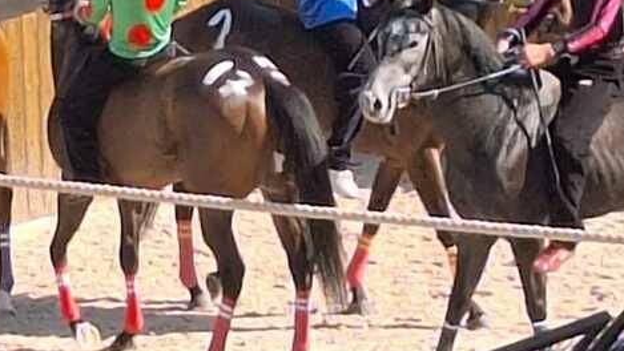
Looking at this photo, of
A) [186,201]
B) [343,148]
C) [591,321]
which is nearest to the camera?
[591,321]

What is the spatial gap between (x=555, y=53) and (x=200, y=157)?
1675 mm

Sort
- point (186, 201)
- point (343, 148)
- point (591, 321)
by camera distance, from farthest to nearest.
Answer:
point (343, 148) > point (186, 201) > point (591, 321)

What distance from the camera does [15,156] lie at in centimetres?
1484

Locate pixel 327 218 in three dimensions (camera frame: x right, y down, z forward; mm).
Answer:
(62, 168, 10419)

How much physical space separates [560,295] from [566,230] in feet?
8.73

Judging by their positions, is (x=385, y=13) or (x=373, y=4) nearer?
(x=385, y=13)

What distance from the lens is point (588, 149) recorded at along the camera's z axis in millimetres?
11441

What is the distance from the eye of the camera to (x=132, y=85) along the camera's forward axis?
475 inches

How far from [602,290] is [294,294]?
162 cm

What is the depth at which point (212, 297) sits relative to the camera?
43.6ft

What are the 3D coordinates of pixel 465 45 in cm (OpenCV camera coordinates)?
(64, -55, 1127)

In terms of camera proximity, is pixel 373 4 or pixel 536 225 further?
pixel 373 4

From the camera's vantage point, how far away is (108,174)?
12.3 metres

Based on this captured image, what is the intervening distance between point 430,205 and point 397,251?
1119mm

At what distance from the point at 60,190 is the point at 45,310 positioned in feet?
7.81

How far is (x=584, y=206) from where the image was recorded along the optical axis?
11.6 meters

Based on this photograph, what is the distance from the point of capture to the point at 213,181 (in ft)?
38.9

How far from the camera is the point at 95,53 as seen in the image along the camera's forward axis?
12.1m

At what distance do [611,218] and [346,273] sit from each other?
7.38ft

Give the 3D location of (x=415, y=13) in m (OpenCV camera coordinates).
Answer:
(0.43, -0.67, 11.11)

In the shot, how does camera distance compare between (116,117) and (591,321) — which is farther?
(116,117)

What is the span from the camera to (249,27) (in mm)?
13389
